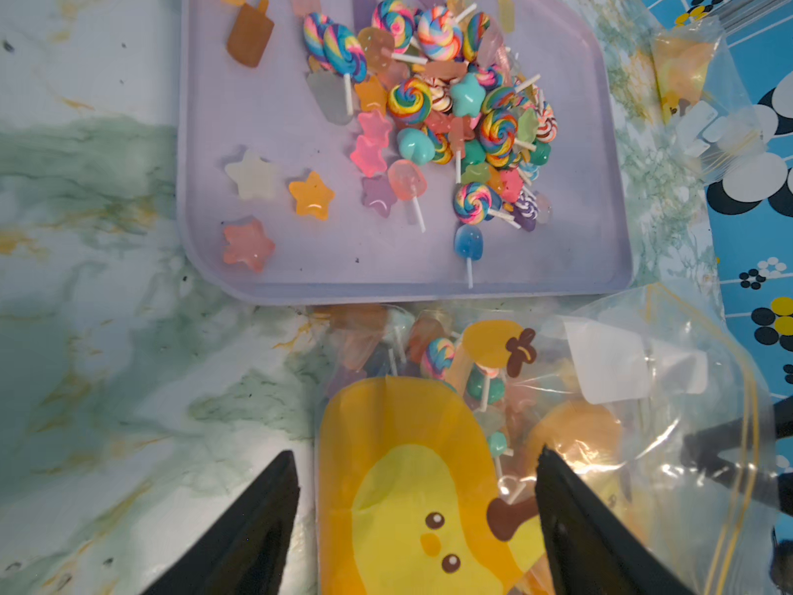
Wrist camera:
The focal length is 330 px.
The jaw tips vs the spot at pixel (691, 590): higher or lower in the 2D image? The jaw tips are higher in the 2D image.
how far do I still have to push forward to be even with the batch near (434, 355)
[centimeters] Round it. Around 7 centimeters forward.
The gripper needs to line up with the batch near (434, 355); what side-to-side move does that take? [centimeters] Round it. About 1 centimeter right, I think.
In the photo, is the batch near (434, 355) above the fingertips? Yes.
